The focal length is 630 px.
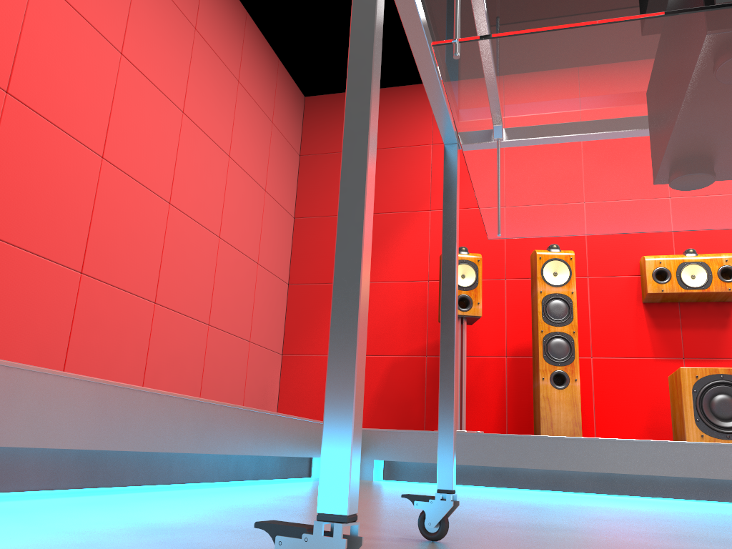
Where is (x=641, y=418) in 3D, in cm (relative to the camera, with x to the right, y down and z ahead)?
(157, 82, 362)

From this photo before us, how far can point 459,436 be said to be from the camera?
3098 mm

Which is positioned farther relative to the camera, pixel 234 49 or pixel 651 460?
pixel 234 49

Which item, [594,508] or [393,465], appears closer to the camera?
[594,508]

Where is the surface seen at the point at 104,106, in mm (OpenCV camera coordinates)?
(-1094, -702, 2654)

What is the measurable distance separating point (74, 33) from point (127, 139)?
47 centimetres

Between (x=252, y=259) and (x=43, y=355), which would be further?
(x=252, y=259)

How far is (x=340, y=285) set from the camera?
0.52 metres

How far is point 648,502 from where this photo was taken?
2.45 meters

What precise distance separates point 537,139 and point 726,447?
2638 millimetres

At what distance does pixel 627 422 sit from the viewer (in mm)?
3631

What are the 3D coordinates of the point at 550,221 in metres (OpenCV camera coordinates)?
(0.28, -0.08, 0.97)

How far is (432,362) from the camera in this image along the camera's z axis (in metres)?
4.04

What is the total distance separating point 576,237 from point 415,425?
5.11ft

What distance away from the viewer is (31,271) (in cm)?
225

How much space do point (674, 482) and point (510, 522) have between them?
2.04 metres

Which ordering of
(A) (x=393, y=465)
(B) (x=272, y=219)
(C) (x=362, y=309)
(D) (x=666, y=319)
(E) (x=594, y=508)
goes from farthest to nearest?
(B) (x=272, y=219) → (D) (x=666, y=319) → (A) (x=393, y=465) → (E) (x=594, y=508) → (C) (x=362, y=309)

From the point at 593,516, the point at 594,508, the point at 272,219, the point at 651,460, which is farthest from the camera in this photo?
the point at 272,219

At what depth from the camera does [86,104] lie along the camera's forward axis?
2.55 metres

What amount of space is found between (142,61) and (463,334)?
6.99ft

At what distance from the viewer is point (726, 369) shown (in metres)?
3.02

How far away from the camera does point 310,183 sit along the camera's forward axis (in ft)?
15.3

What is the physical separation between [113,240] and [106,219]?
0.10 m
